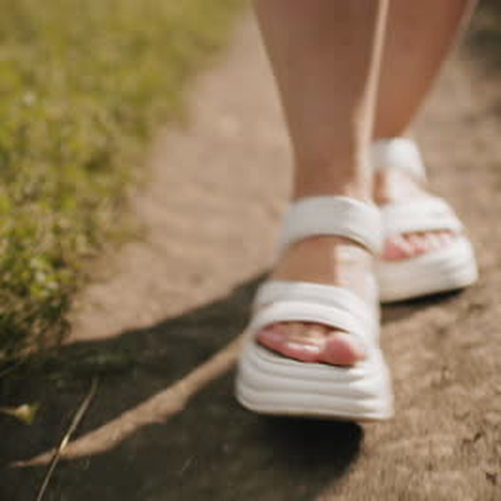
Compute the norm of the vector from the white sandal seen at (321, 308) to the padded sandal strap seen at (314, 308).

roughly 0.5 cm

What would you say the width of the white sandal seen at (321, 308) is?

roughly 8.8 cm

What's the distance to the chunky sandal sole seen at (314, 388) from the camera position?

roughly 56.3 cm

